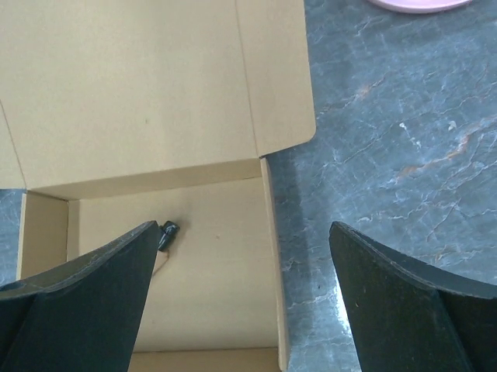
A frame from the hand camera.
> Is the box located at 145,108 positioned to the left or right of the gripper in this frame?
left
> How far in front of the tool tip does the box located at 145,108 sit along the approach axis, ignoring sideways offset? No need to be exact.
6 inches
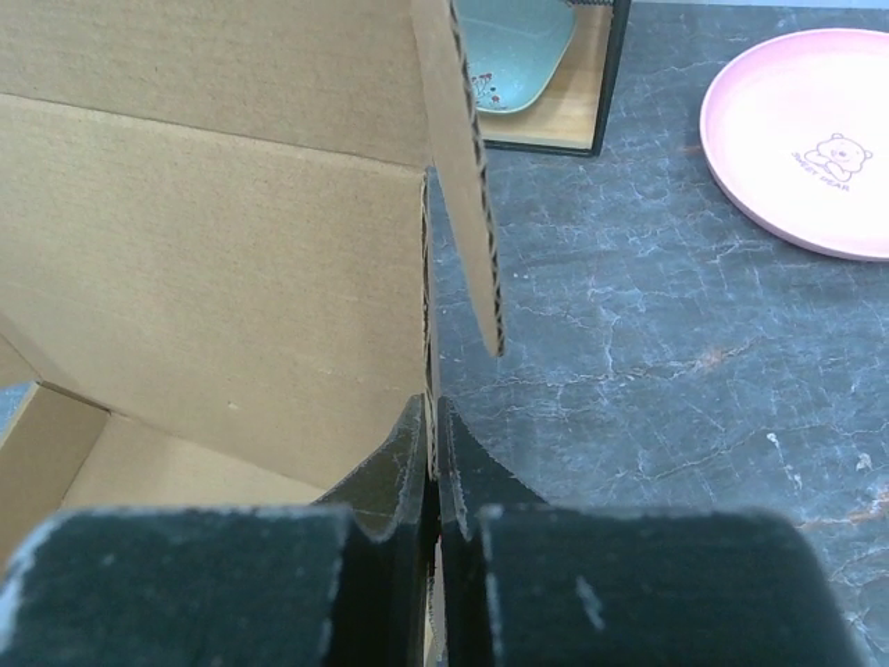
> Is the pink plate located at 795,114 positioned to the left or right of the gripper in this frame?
right
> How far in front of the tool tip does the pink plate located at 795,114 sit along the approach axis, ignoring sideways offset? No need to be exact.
12 inches
